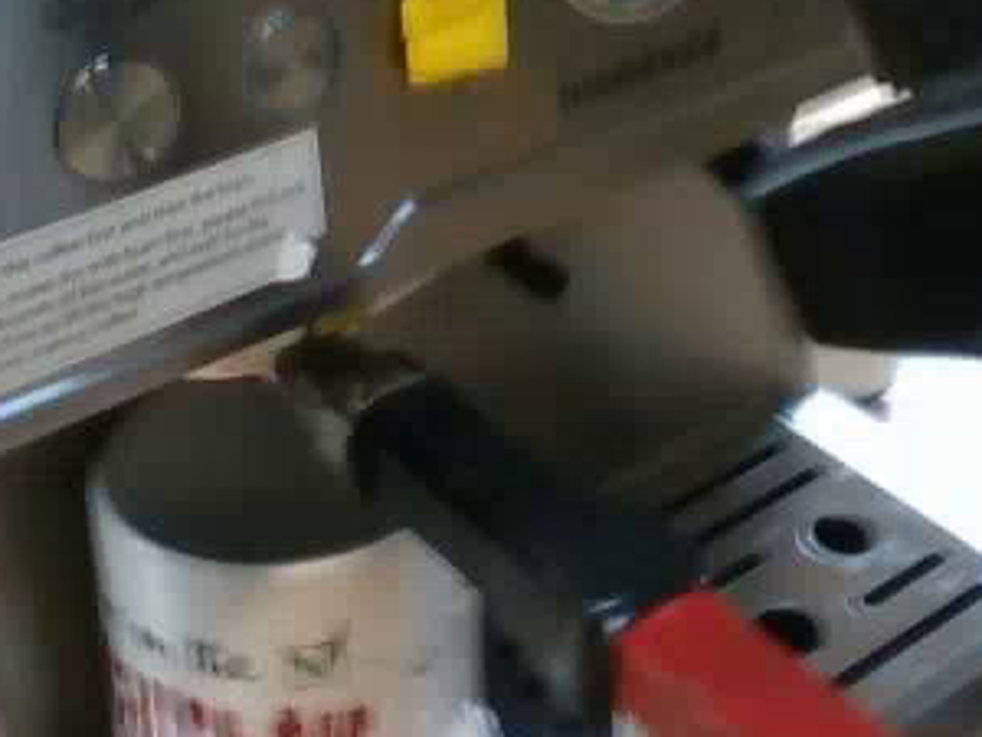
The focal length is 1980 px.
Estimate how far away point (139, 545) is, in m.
0.400
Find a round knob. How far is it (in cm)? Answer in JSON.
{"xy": [122, 116], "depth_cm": 29.1}
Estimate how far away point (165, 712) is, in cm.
41.5
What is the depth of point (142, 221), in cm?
30.0
